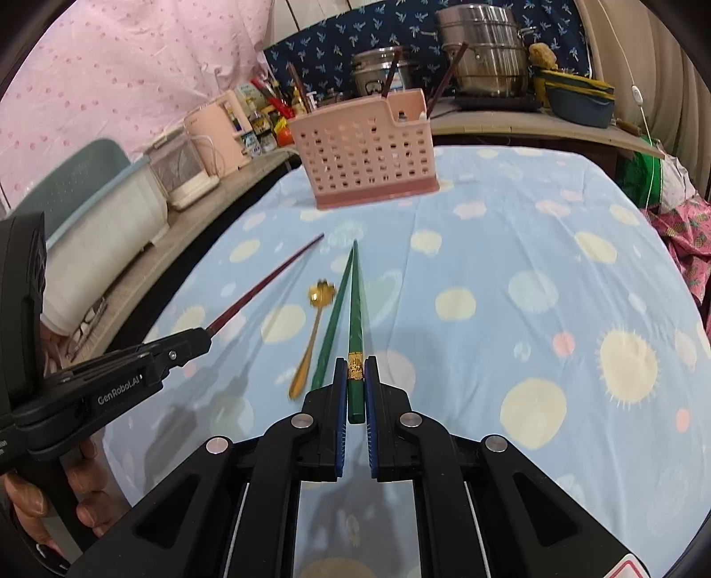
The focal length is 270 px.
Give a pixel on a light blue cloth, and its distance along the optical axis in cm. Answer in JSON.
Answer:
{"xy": [511, 311], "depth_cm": 19.2}

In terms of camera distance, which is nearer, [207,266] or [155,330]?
[155,330]

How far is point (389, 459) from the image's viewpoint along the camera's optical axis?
0.203 feet

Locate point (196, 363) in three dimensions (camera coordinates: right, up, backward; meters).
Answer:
(-0.168, -0.068, -0.247)

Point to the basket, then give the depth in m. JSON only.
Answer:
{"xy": [367, 154], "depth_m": 0.327}

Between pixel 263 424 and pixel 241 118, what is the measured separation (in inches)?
30.94

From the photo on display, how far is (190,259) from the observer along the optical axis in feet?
1.440

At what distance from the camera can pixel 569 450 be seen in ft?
0.362

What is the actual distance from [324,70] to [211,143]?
2.607ft

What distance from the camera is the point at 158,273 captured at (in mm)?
369

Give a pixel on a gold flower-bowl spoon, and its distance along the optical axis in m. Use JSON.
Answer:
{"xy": [313, 329], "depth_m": 0.239}

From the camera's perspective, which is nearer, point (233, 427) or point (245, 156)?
point (233, 427)

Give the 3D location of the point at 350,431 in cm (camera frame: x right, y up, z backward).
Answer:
(-0.5, -8.7, -16.7)

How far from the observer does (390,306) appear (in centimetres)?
23.2

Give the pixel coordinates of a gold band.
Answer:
[356, 366]

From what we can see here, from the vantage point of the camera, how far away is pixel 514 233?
250 millimetres

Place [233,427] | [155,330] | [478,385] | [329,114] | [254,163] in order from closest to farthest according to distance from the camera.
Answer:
[478,385] → [233,427] → [329,114] → [155,330] → [254,163]

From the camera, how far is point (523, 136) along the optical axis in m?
0.481

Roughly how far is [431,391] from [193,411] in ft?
0.685

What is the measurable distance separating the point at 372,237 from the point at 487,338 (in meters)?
0.177

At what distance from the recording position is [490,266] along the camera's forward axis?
229 mm
